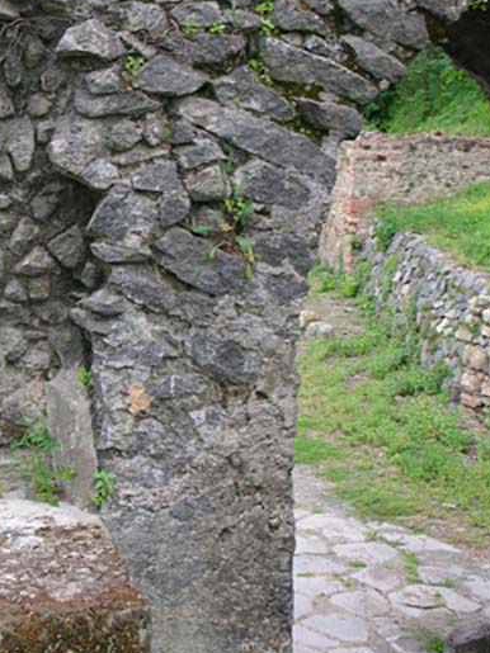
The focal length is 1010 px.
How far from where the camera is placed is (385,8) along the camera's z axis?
10.4 ft

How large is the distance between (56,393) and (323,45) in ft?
4.60

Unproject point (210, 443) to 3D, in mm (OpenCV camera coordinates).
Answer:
(-111, 364, 3171)

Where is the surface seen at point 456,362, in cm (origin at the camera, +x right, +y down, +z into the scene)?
(218, 36, 1078)

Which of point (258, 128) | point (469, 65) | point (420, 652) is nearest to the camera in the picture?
point (258, 128)

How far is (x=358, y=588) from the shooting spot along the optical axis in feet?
23.5

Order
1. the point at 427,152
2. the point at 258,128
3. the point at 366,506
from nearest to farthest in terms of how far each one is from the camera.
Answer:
1. the point at 258,128
2. the point at 366,506
3. the point at 427,152

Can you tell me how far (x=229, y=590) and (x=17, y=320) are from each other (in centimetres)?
111

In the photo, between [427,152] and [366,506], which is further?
[427,152]

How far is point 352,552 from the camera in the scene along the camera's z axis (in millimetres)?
7786

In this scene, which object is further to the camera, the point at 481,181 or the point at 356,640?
the point at 481,181

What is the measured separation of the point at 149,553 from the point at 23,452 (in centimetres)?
55

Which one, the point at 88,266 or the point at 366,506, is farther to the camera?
the point at 366,506

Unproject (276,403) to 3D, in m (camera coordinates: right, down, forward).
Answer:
(0.10, 0.24, 3.23)

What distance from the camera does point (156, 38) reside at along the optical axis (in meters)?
3.04

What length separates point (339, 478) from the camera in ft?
30.6

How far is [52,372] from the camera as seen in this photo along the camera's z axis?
131 inches

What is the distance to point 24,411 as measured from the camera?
3317mm

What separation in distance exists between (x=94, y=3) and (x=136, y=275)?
84 cm

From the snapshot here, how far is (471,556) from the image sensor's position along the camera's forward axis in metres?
7.80

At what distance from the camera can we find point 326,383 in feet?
39.0

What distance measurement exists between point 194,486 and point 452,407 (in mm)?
7699

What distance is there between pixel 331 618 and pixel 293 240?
4.22m
